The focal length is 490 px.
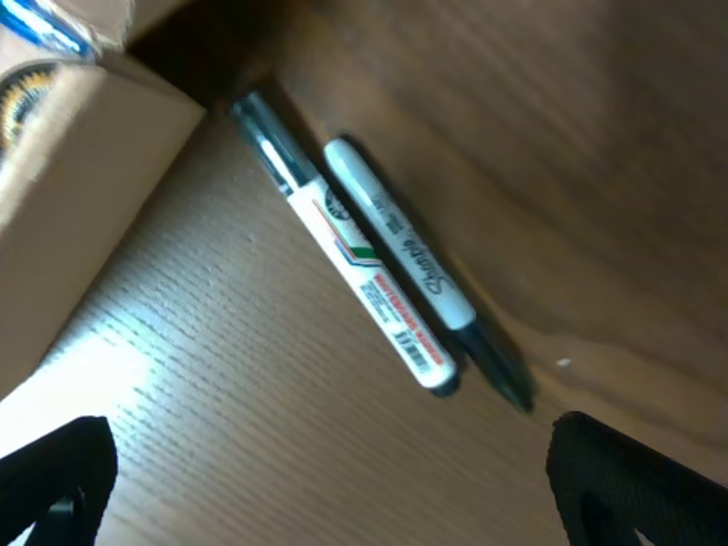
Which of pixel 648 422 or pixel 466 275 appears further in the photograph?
pixel 648 422

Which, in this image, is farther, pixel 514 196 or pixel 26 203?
pixel 514 196

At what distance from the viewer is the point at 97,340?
191 millimetres

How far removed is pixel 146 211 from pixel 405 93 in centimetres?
10.7

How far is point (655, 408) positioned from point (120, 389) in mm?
233

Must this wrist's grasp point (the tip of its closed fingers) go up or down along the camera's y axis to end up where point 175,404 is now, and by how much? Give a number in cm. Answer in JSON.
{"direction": "down", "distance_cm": 2.1}

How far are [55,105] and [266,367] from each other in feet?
0.46

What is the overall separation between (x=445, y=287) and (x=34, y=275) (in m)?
0.14

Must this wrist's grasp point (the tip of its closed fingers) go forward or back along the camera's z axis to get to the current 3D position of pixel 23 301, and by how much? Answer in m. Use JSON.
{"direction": "forward", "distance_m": 0.029}

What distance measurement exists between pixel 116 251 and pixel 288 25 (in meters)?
0.11

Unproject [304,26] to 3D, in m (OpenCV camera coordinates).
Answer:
(-0.022, -0.088, 0.173)

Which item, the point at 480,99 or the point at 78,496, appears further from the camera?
the point at 480,99

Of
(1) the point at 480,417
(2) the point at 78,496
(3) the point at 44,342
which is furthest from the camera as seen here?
(1) the point at 480,417

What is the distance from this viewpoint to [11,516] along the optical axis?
0.06 m

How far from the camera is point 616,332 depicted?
216 mm

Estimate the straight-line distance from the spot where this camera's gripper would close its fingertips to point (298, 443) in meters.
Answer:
0.13

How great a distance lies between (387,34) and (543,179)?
8.1 cm

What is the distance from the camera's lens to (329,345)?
0.20 metres

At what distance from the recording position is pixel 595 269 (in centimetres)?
20.8

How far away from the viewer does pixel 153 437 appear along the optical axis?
8.02 inches

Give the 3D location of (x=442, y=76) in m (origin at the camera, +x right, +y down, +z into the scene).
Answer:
(0.028, -0.072, 0.183)

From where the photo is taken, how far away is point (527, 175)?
0.20 metres

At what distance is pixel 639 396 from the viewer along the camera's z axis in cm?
22.5

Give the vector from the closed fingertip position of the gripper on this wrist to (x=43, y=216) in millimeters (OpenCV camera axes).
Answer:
(-59, -46, 3)

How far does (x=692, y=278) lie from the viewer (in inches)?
8.44

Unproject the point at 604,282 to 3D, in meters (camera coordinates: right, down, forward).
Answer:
(0.098, 0.004, 0.210)

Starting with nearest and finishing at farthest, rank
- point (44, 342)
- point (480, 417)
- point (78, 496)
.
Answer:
point (78, 496) < point (44, 342) < point (480, 417)
